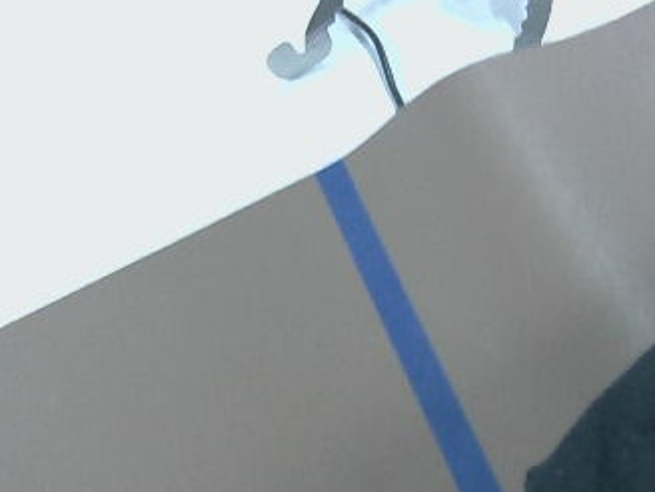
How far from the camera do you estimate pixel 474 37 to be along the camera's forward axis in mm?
462

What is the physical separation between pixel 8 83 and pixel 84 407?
317 mm

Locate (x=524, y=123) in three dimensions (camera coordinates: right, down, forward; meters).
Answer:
(0.061, -0.038, 0.289)

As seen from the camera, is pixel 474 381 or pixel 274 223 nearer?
pixel 474 381

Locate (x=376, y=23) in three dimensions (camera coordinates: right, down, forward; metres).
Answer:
(0.025, -0.113, 0.486)

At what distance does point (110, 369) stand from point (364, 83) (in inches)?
9.06

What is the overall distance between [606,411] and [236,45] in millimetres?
360

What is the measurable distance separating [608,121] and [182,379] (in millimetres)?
150

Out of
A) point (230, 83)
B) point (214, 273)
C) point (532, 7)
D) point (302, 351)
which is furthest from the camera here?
point (230, 83)

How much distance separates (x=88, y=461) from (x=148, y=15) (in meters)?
0.33

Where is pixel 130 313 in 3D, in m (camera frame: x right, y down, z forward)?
(-0.063, 0.022, 0.299)

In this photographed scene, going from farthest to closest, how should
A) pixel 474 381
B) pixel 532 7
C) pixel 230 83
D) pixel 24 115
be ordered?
pixel 24 115 → pixel 230 83 → pixel 532 7 → pixel 474 381

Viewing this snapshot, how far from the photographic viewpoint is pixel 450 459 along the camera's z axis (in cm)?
24.1

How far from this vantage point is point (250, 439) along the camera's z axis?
263 millimetres

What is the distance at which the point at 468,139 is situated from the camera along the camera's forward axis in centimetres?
29.1

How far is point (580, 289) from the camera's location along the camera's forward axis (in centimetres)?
25.5

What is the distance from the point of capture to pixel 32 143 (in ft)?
1.69

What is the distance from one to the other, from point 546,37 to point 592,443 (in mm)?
290

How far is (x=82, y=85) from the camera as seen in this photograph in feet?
1.74

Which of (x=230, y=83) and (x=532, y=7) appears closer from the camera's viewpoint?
(x=532, y=7)

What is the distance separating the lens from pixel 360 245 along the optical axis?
0.935 feet

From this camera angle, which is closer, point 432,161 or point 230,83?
point 432,161

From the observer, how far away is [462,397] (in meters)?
0.25
